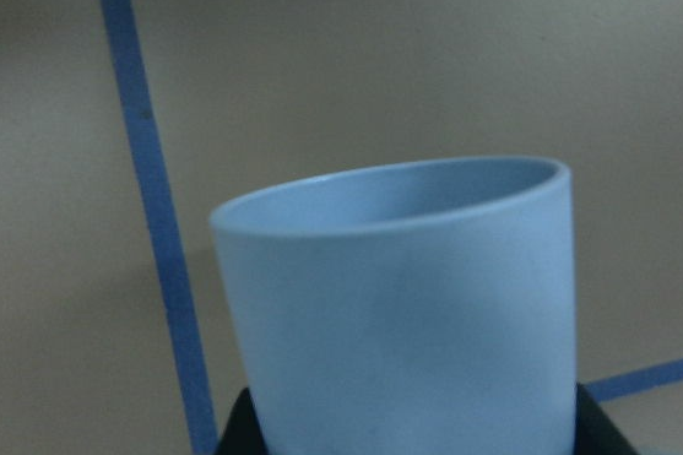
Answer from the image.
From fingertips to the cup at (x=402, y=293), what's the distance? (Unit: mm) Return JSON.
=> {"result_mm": 73}
